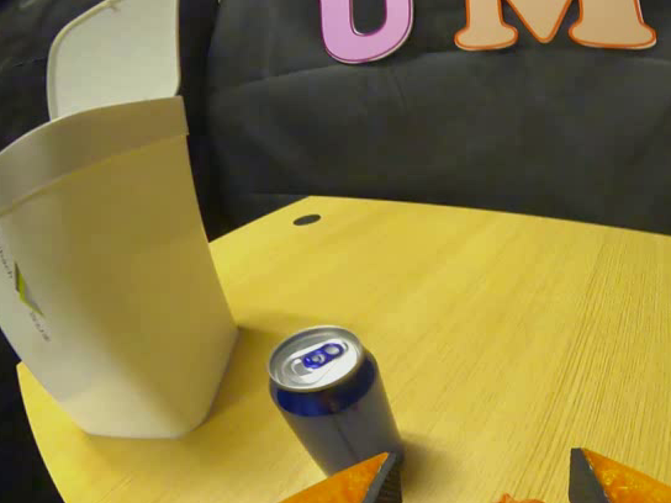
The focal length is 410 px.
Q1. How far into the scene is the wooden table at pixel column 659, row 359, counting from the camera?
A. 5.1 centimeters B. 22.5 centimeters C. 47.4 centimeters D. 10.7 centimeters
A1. B

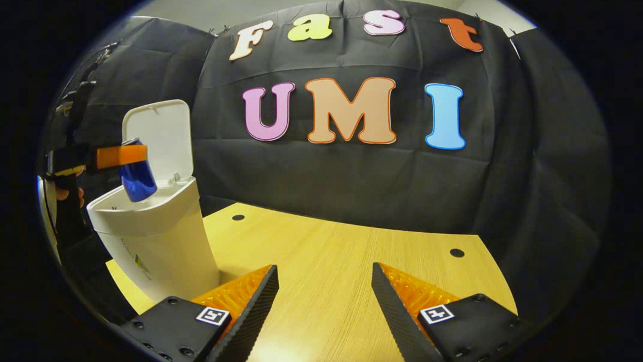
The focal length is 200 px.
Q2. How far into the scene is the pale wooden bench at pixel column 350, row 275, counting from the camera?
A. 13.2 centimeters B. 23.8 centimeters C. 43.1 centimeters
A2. C

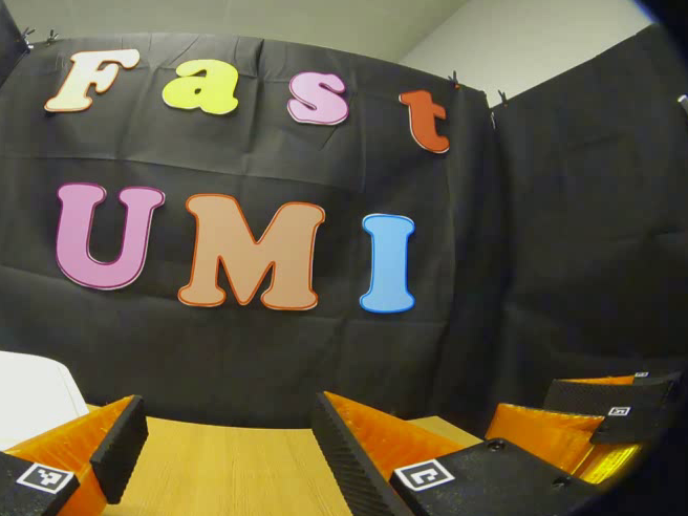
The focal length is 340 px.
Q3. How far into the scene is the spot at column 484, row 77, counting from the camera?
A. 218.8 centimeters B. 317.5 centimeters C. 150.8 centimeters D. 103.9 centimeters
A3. C

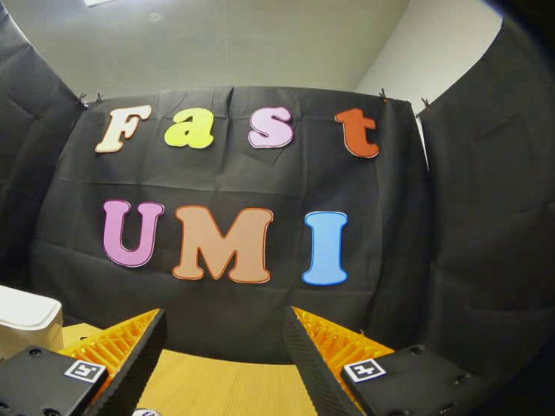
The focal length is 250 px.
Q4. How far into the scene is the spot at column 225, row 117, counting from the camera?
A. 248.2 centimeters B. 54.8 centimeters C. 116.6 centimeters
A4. C

